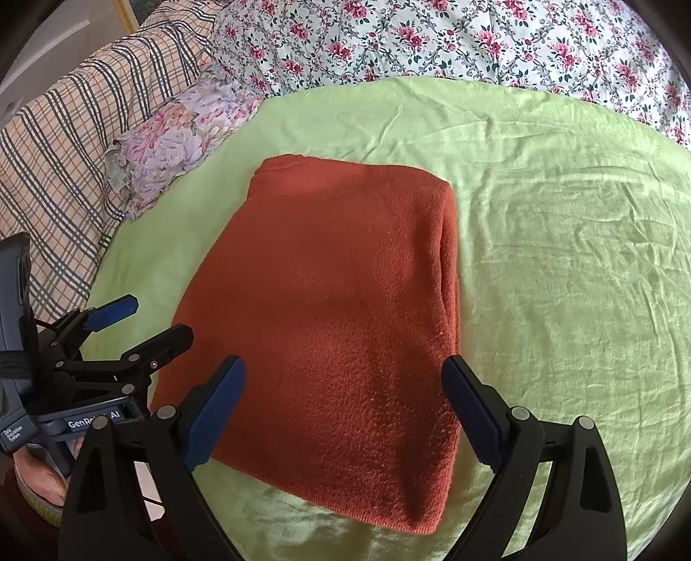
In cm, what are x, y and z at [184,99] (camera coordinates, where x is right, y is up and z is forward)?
(-41.5, 48.5, 47.5)

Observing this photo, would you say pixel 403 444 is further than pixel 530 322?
No

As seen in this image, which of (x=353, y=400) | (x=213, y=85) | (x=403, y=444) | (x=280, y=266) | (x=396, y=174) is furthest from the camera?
(x=213, y=85)

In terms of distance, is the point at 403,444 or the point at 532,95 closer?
the point at 403,444

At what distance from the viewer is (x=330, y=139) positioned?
0.384 meters

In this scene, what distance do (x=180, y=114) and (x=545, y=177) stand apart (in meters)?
0.765

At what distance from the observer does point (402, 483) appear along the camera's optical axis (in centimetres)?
10.1

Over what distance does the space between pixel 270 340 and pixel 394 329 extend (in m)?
0.083

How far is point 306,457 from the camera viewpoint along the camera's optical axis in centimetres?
12.3

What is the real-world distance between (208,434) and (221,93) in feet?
2.572

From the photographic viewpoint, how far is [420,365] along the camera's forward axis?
0.429 ft

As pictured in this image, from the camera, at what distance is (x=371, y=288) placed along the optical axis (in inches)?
7.19

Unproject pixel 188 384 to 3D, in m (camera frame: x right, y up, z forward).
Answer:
(-0.119, -0.077, 0.170)

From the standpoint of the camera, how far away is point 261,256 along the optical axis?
8.69 inches

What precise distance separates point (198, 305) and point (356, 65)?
1.770 ft

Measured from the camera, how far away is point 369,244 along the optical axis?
8.00 inches

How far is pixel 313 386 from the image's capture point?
5.86 inches

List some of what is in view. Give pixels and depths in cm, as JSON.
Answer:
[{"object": "rust-orange knitted sweater", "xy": [337, 302], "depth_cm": 17.8}]
